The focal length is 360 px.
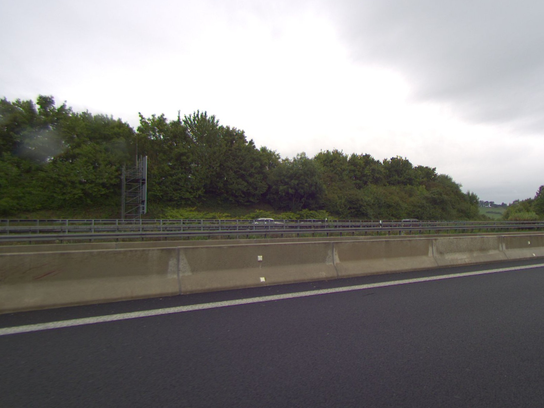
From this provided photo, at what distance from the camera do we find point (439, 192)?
2508 inches

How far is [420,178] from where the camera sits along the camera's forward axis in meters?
71.2

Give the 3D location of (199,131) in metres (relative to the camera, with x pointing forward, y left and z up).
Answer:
(48.23, 9.60, 9.19)

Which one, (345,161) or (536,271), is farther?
(345,161)

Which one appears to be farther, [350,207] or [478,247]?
[350,207]

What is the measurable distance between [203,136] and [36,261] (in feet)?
135

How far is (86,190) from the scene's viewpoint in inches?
1633

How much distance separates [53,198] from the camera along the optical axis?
38854 millimetres

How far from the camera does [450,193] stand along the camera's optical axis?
69.7 meters

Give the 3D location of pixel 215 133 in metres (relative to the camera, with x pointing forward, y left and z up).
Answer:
(51.15, 7.87, 9.57)

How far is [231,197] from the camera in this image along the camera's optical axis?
162 ft

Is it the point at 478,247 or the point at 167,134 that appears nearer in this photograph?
the point at 478,247

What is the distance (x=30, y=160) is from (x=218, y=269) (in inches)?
1598

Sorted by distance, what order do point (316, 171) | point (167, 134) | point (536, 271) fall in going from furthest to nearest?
point (316, 171) → point (167, 134) → point (536, 271)

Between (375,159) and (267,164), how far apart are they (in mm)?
22724

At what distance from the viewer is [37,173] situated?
38.6 m

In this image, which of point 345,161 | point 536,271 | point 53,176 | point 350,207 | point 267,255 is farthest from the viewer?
point 345,161

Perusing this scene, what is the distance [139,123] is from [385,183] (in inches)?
1673

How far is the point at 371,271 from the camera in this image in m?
8.47

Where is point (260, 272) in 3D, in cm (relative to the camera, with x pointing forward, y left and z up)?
(726, 23, -133)

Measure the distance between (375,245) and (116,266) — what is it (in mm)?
5828

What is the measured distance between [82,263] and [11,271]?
91cm

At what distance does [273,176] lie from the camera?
164ft
